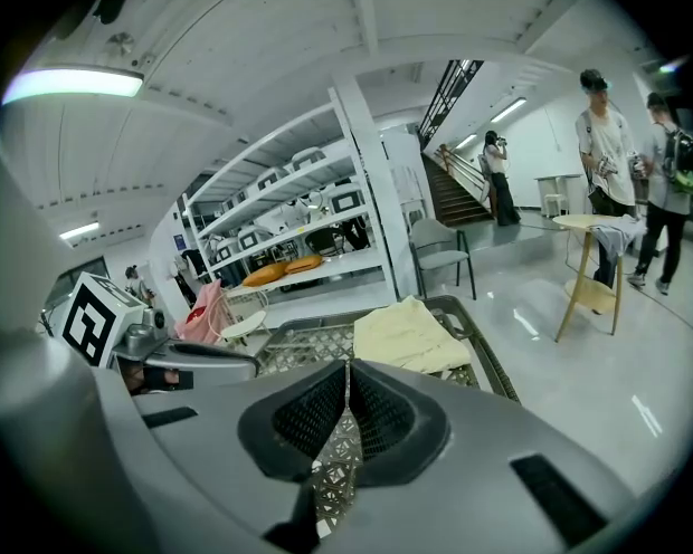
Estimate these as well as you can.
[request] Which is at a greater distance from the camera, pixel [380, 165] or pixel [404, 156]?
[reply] pixel [404, 156]
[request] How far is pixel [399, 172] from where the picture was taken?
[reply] 3.06 meters
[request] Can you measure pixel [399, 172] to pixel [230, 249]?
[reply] 3.30 meters
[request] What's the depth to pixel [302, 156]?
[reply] 1.21 meters
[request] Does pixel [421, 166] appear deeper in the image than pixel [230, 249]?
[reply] yes
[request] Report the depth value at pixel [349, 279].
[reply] 2.07 meters
